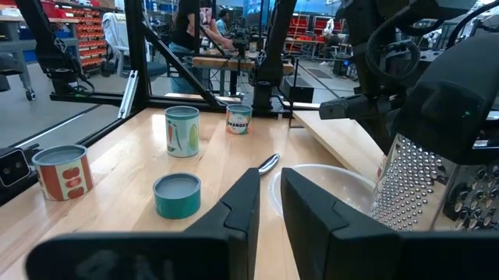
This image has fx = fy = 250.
Question: If horizontal pixel positions are counted from the image's right edge, is the small orange-lettered can at (59, 162)'s value smaller or larger than the gripper's?
1) larger
2) smaller
Answer: 1) larger

Question: Which vertical edge of the picture, left or right, is furthest from the small orange-lettered can at (59, 162)?
1) right
2) left
Answer: 1) right

Question: In a coordinate system for this image where y increases upward, would the small orange-lettered can at (59, 162) get a higher y value than the veg can at (182, 115)?
1) no
2) yes
Answer: 1) no

Question: Relative to the gripper in the camera image, which side does the veg can at (182, 115) leave unoccupied, right or left?
1) left
2) right
Answer: 2) right

